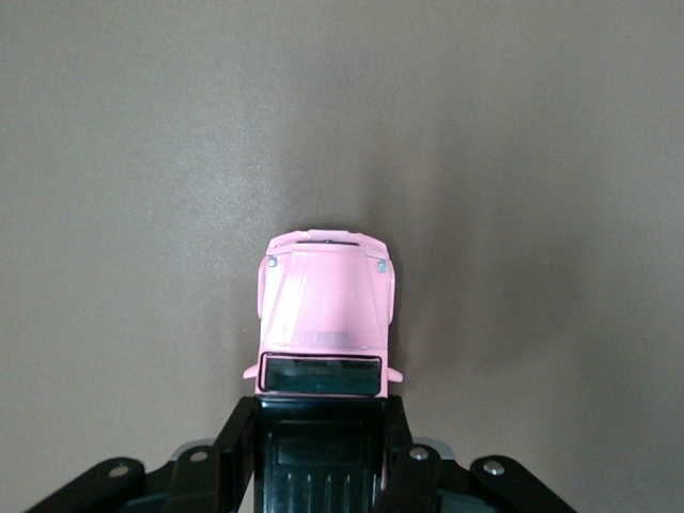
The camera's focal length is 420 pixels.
Distance (the spot at (179, 134), the pink hood @ (326, 304)): 3.7 inches
further back: the pink hood @ (326, 304) or the spot at (241, 73): the spot at (241, 73)
the spot at (171, 271) depth (from camera): 6.9 inches
depth to the spot at (74, 141): 6.6 inches
d(the spot at (530, 351), the spot at (171, 271)): 6.3 inches
